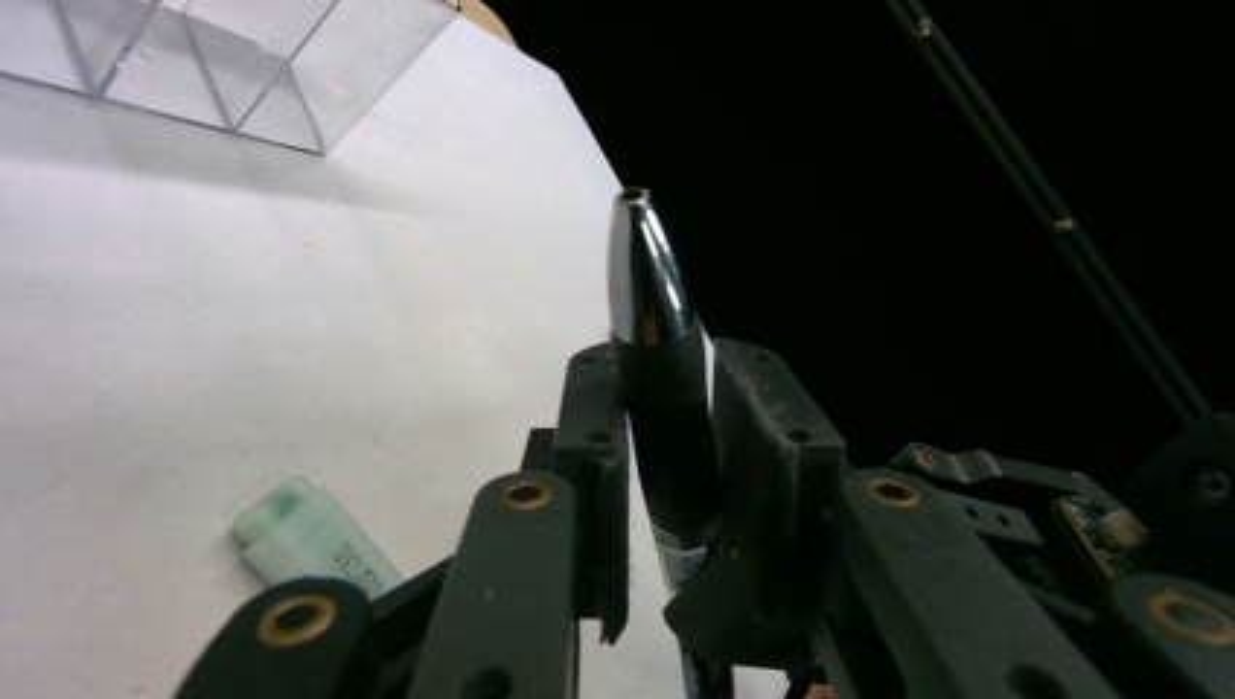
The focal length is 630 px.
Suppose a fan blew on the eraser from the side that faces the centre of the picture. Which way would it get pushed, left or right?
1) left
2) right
1

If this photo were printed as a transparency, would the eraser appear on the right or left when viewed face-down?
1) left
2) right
2

